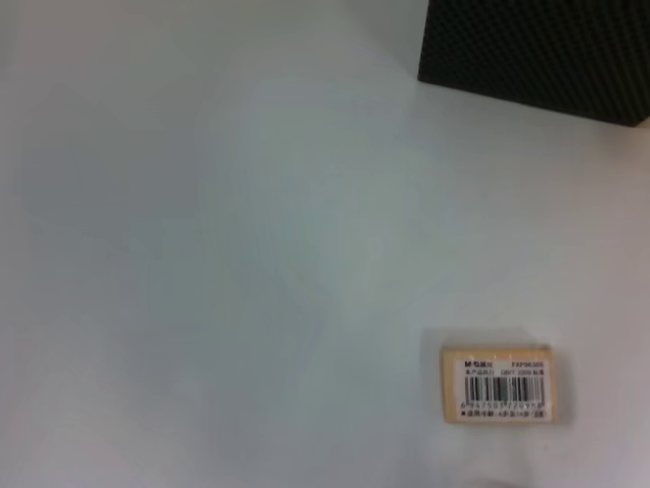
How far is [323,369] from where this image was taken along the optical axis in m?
0.194

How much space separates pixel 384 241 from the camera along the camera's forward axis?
0.198 meters

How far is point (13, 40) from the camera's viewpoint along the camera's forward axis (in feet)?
0.713

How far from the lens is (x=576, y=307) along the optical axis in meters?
0.190

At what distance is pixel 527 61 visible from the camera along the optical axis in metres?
0.170

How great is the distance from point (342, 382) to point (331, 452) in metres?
0.021

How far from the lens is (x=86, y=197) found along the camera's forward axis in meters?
0.208

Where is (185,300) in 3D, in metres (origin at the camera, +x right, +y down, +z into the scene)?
(-0.048, 0.018, 0.201)

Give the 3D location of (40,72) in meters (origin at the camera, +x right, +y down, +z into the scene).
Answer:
(-0.101, -0.060, 0.215)

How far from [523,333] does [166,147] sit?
0.429 ft

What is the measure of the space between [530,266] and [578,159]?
3.8 centimetres

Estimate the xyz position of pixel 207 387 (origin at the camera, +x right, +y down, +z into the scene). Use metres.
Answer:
(-0.040, 0.045, 0.197)

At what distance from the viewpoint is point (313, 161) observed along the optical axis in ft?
0.666

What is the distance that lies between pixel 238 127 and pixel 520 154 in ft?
0.304

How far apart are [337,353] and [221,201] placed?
0.205 ft

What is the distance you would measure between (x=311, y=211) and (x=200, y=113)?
0.167 ft

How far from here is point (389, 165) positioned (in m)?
0.201

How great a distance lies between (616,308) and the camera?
0.189 m
